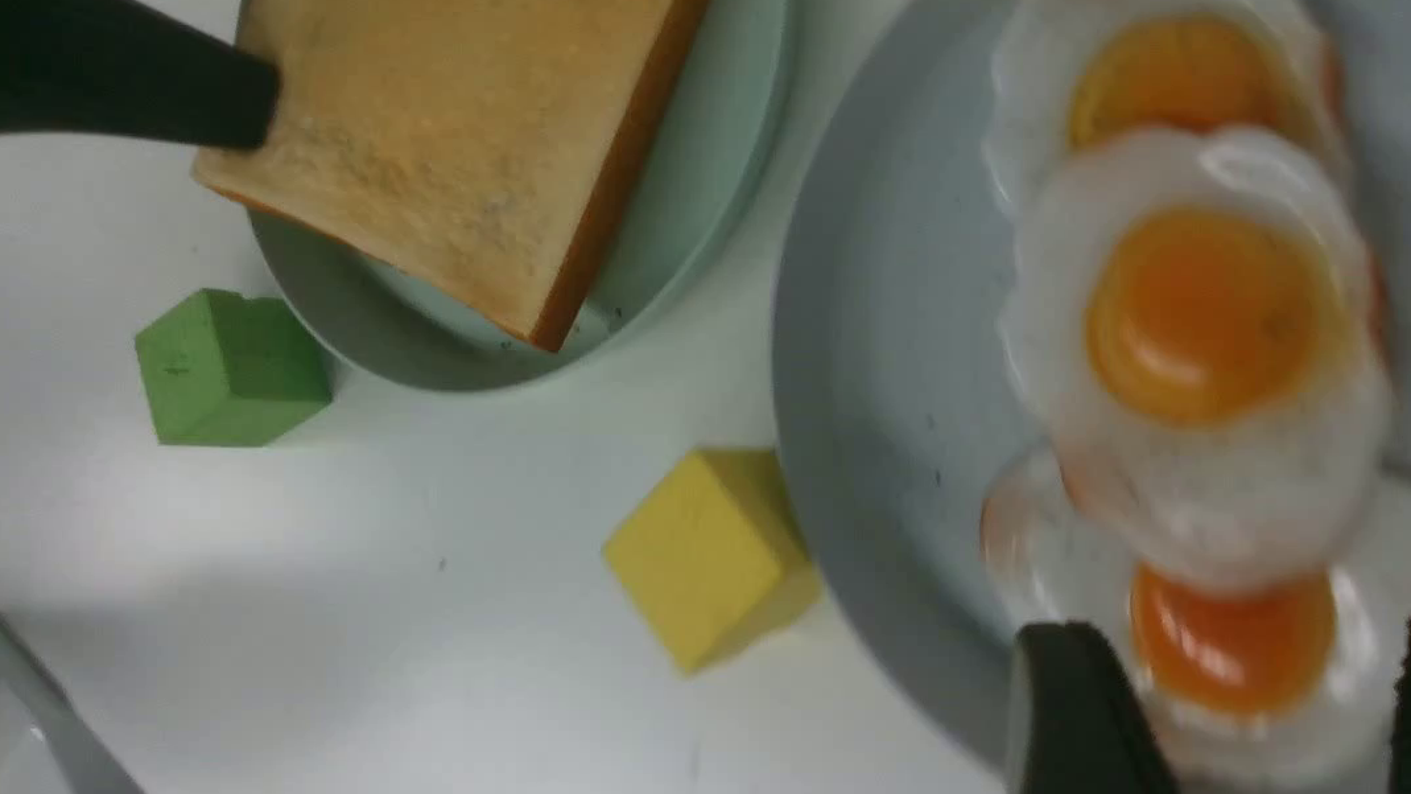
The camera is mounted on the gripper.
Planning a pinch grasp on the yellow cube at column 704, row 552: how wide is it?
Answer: 42mm
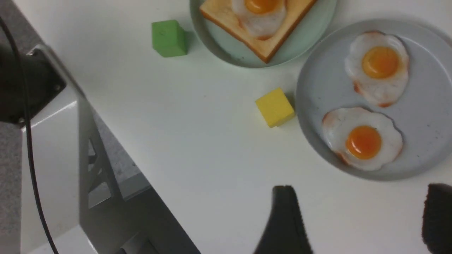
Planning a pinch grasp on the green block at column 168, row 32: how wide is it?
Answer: 45mm
